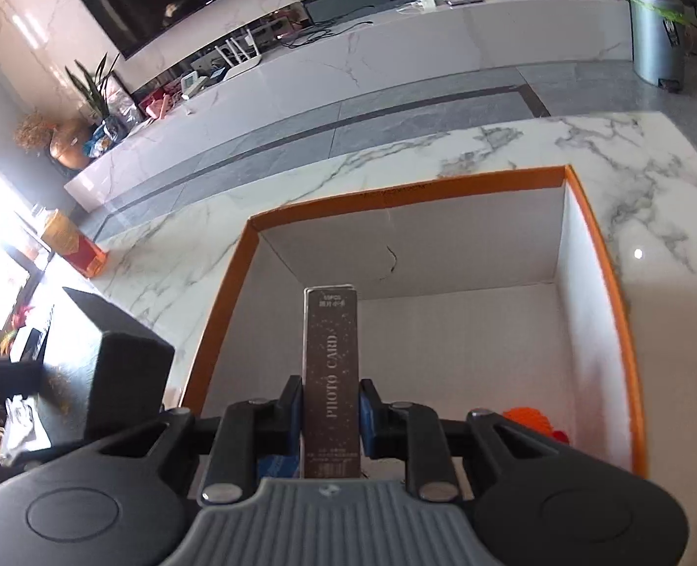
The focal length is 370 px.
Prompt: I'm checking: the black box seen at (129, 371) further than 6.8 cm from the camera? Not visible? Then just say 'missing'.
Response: yes

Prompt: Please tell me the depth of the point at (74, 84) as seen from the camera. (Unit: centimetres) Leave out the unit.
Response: 142.8

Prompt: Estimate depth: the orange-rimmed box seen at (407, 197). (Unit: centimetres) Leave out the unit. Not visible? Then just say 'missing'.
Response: 21.8

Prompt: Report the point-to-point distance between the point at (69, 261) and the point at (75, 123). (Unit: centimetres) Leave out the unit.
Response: 203.6

